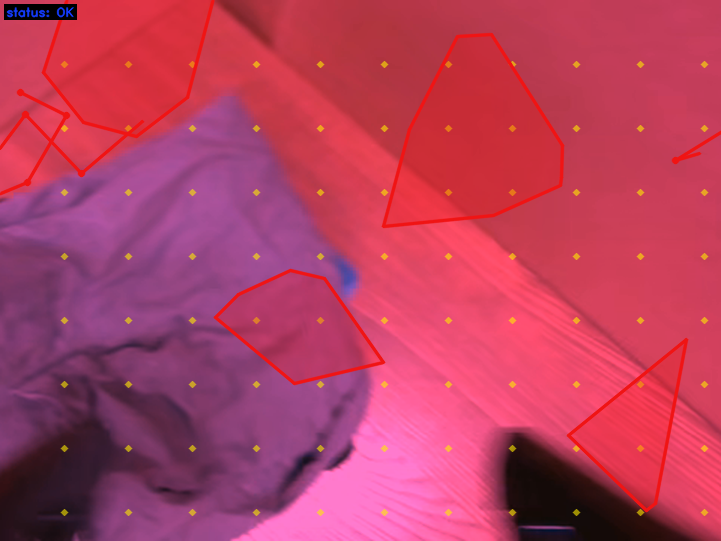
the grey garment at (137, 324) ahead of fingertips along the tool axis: 20.4 cm
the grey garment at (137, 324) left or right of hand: Left
